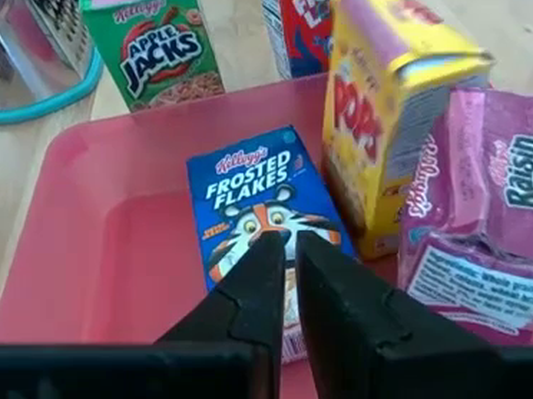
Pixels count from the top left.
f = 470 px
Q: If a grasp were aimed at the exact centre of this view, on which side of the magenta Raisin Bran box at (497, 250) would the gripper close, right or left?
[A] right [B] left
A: [B]
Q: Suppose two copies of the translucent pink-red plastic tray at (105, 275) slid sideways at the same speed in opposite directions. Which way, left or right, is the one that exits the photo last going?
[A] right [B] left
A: [A]
